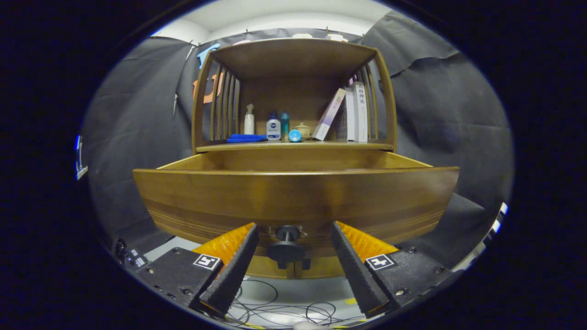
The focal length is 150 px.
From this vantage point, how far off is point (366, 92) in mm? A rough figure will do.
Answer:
433 mm
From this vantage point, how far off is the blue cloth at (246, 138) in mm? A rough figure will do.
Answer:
518 mm
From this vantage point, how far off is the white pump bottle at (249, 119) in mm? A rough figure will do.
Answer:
591 mm
